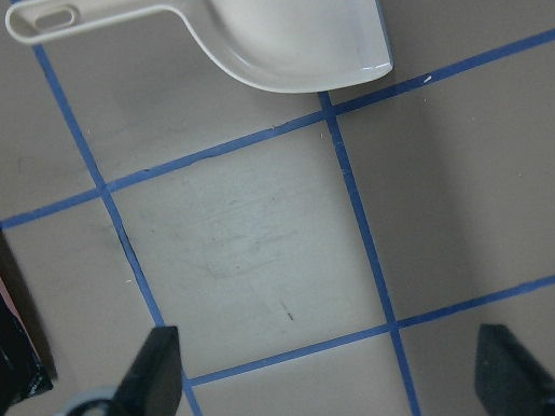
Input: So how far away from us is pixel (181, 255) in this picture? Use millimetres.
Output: 526 millimeters
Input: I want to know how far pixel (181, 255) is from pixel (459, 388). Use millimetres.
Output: 338 millimeters
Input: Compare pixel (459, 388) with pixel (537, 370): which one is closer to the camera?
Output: pixel (537, 370)
